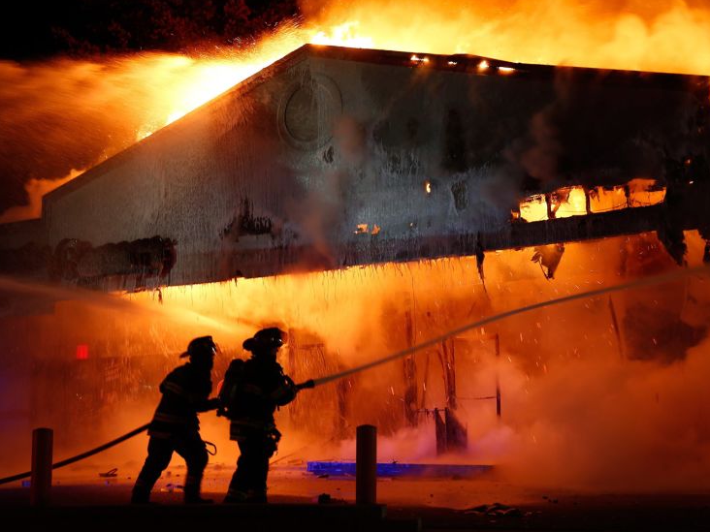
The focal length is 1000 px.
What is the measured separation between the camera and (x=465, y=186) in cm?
1479

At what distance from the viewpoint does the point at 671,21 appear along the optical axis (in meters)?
19.0

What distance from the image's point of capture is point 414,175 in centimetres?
1512

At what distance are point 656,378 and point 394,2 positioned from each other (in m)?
10.3

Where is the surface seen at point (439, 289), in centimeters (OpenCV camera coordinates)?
(148, 41, 1739)

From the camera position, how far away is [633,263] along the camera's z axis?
15.7 meters

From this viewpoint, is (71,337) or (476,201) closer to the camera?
(476,201)

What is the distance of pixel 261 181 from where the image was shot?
16209 mm

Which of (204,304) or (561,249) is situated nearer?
(561,249)

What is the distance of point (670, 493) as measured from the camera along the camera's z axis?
1202 cm

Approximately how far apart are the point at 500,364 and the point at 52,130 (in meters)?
12.4

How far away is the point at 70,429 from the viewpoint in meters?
20.0

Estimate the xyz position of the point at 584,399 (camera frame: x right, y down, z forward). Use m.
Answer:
(3.62, 2.11, 15.68)

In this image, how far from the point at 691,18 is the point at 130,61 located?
1525cm

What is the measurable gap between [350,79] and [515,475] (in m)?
6.60

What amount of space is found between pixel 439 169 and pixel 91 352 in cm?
894

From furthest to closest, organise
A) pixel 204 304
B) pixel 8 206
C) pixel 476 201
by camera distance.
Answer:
pixel 8 206 → pixel 204 304 → pixel 476 201

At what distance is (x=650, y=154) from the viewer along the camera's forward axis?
44.3 feet

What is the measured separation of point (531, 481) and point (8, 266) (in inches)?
427

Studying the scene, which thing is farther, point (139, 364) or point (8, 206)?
point (8, 206)

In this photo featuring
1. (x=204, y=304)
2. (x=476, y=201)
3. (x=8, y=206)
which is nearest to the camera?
(x=476, y=201)

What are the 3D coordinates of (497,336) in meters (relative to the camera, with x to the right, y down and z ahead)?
(2.43, 1.21, 17.02)

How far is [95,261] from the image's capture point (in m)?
17.7
